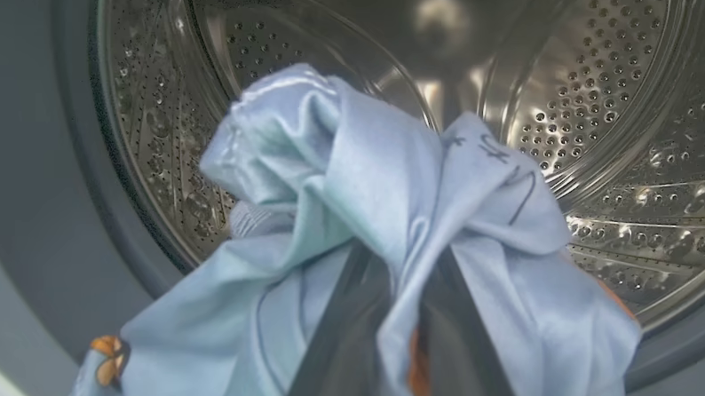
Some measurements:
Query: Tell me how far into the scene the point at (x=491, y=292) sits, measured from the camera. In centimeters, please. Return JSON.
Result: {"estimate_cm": 10}
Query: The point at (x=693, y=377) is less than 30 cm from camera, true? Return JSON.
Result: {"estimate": true}
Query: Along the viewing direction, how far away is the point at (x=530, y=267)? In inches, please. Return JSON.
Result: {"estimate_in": 4}
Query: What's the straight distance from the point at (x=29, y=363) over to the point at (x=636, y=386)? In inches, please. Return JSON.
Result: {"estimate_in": 9}
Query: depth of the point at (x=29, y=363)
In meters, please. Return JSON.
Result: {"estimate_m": 0.15}
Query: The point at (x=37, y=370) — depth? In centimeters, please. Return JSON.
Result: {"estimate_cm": 15}
